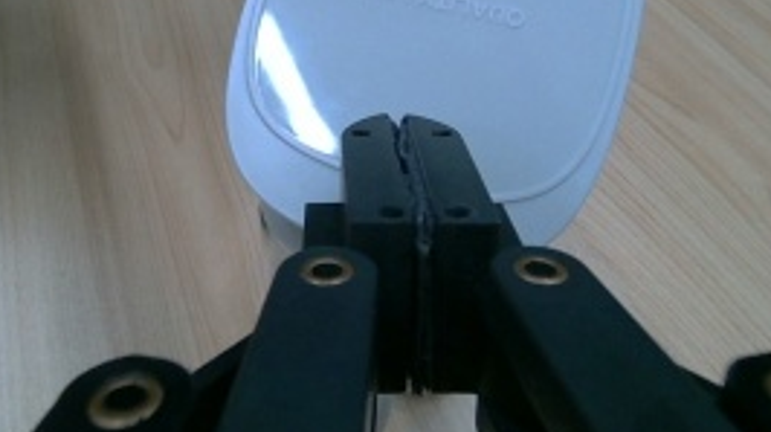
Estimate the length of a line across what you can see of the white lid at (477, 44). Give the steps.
Real span ≈ 7.3 cm
Edge pixels: (247, 6), (630, 70)
Apparent span = √((630 - 247)² + (70 - 6)²) = 388 px
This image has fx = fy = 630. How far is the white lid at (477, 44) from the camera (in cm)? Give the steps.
Distance = focal length · real span / apparent span = 630 · 7.3 / 388 = 11.9 cm
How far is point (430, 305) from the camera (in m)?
0.08
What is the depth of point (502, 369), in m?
0.07
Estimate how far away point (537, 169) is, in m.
0.12
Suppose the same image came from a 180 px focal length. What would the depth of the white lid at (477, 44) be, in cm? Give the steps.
Distance = focal length · real span / apparent span = 180 · 7.3 / 388 = 3.4 cm
